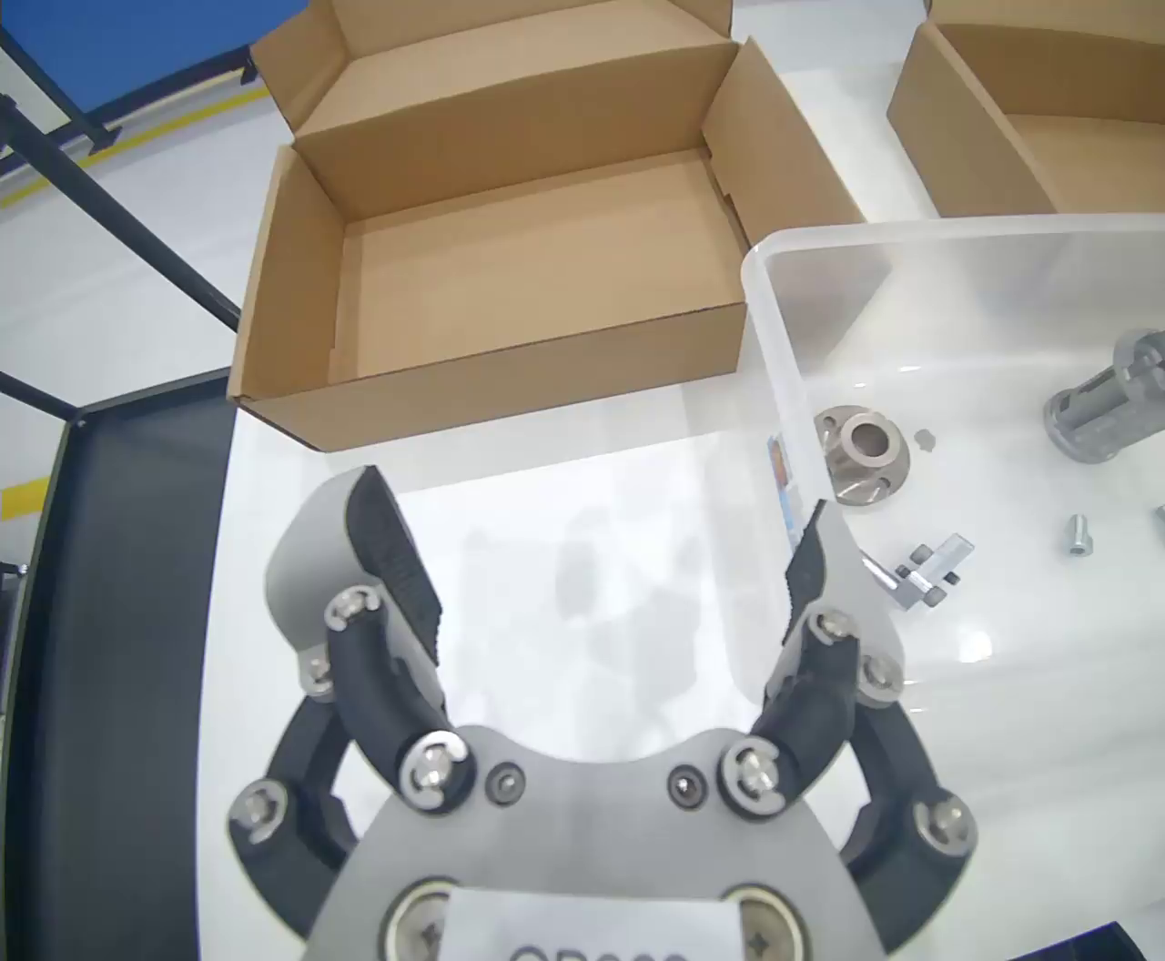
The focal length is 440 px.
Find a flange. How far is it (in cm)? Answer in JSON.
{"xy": [860, 449], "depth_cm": 22.8}
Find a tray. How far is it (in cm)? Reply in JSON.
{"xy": [774, 300], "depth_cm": 16.7}
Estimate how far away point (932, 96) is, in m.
0.26
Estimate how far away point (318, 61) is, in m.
0.32
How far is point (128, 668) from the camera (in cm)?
47.1
